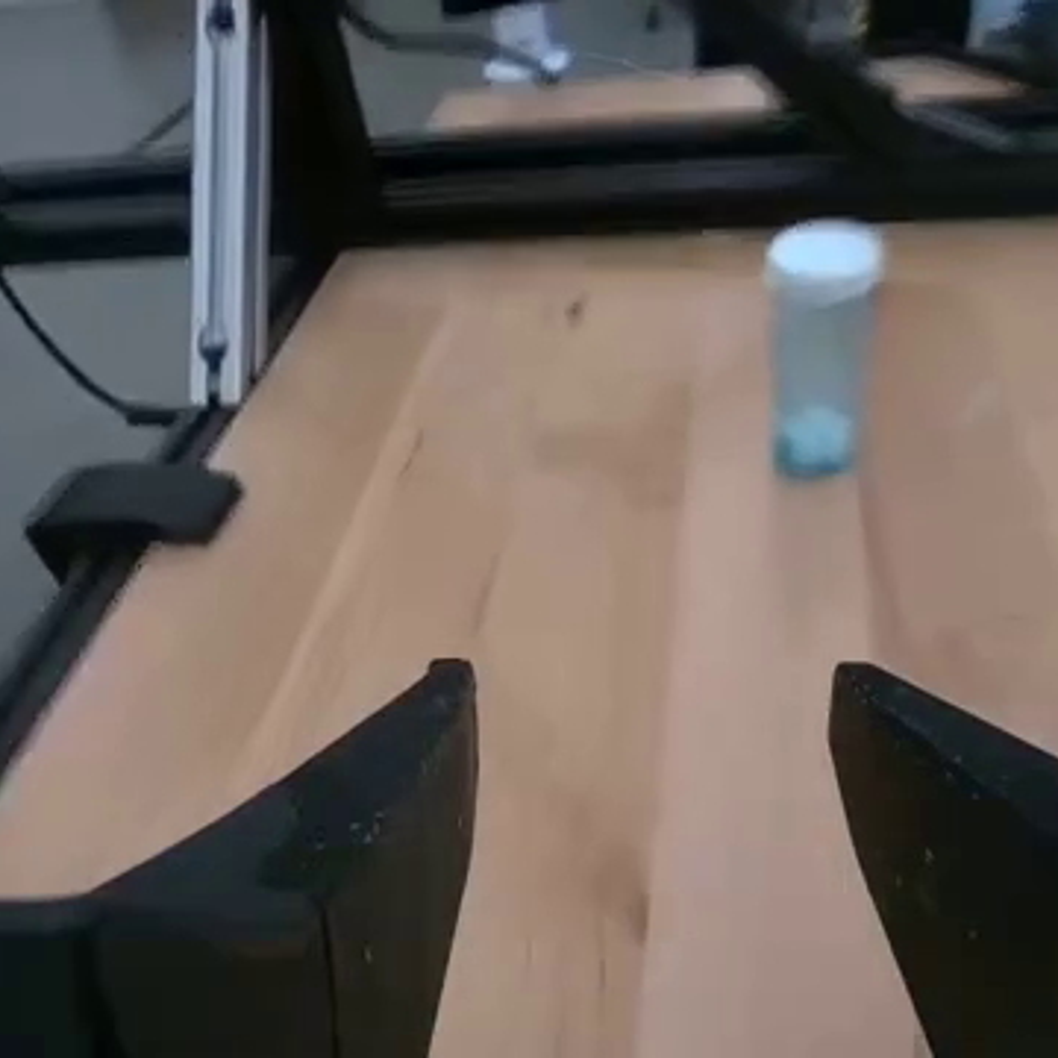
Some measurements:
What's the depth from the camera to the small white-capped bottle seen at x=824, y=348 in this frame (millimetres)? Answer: It's about 231mm away.
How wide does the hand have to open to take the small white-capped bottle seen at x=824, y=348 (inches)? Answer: It's about 0.9in across.
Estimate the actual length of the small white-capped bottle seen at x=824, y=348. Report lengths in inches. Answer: Estimated 2.6in.
